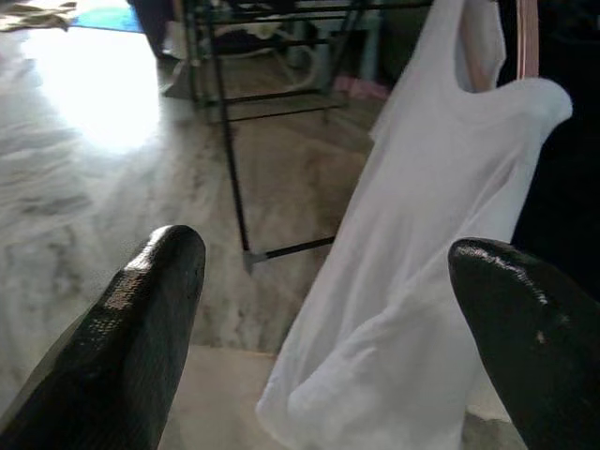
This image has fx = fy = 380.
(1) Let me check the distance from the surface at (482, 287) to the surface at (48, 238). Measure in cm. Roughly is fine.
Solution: I'd say 115 centimeters.
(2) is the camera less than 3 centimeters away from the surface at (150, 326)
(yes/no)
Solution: No
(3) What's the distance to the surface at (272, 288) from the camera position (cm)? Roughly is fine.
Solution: About 94 centimeters.
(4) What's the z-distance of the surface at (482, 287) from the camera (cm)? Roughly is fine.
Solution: 9 centimeters or so.
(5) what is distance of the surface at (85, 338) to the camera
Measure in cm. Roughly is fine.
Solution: About 6 centimeters.
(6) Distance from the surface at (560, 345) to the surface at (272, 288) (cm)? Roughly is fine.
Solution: They're about 90 centimeters apart.
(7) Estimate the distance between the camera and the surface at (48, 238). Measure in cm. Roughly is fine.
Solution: 99 centimeters, roughly.
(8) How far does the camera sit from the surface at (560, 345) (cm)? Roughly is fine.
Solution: Maybe 6 centimeters.
